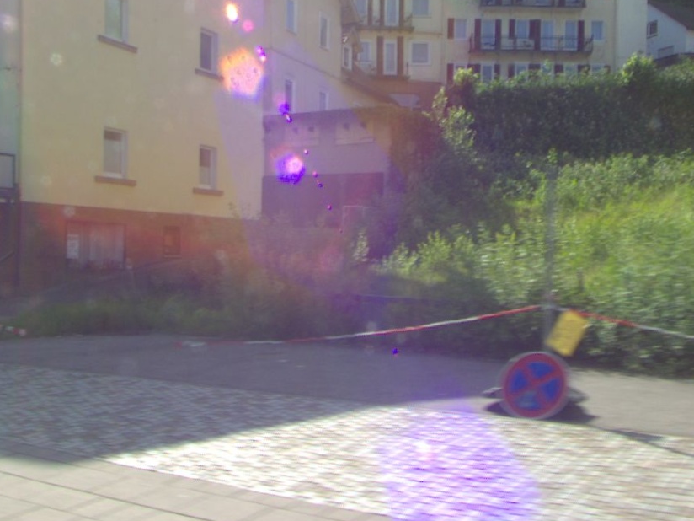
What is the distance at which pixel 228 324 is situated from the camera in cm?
1511

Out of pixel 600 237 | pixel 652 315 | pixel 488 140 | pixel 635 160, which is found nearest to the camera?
pixel 652 315

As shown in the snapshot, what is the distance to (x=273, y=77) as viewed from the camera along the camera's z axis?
36204 millimetres

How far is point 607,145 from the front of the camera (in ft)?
122

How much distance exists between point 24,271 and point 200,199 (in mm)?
7587

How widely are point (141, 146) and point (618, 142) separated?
22330mm

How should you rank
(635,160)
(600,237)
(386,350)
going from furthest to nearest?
1. (635,160)
2. (600,237)
3. (386,350)

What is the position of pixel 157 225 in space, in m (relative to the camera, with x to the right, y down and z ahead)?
(-5.71, -1.01, 24.93)

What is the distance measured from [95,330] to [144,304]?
1.35m

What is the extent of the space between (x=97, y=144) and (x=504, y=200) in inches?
611

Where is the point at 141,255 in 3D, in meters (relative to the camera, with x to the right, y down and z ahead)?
(-6.05, -0.16, 24.33)

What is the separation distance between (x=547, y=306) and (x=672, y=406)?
402 centimetres

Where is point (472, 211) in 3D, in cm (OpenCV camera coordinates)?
(471, -177, 3093)

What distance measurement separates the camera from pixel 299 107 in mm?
38430

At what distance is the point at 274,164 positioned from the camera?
3597 centimetres

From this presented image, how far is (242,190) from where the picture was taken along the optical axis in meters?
29.1

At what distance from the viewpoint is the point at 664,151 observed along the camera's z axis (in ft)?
119

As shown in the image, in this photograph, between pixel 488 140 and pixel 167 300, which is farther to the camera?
pixel 488 140

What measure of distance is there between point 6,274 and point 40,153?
120 inches

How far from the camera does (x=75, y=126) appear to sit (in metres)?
21.9

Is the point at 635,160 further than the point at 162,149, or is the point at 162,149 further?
the point at 635,160

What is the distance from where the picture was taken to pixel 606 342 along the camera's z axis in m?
11.0

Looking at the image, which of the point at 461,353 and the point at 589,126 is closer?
the point at 461,353
